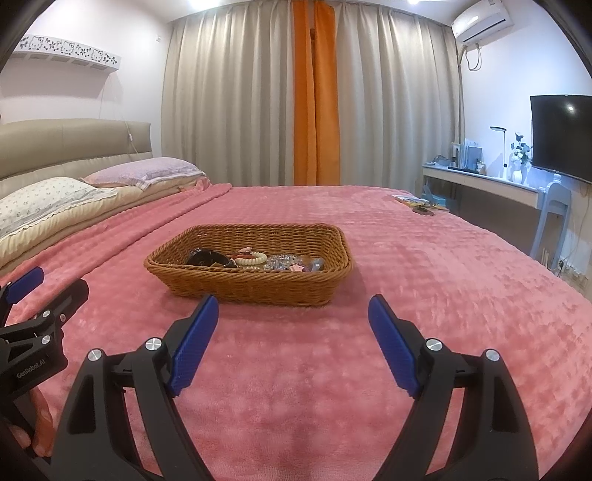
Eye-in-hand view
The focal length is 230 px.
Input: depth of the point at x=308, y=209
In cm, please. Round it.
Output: 79 centimeters
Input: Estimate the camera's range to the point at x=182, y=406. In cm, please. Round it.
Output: 14 centimeters
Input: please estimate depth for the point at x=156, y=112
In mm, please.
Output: 1714 millimeters
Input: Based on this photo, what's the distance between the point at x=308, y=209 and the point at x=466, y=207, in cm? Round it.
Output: 183 centimeters
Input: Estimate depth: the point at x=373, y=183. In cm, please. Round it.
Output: 200 centimeters
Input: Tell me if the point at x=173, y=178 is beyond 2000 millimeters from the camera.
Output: no
